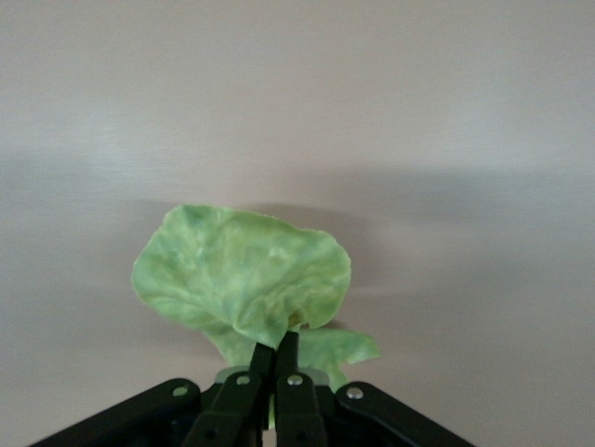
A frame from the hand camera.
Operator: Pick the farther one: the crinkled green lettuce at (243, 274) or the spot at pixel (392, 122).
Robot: The spot at pixel (392, 122) is further.
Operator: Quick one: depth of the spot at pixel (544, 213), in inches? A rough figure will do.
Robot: About 8 in from the camera.
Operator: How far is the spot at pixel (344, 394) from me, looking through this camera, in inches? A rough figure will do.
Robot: Its depth is about 4 in.
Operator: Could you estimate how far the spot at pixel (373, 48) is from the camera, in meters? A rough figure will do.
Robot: Looks like 0.20 m.
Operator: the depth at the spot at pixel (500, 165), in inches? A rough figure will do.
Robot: Roughly 8 in.
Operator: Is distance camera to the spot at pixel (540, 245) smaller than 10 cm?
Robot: no
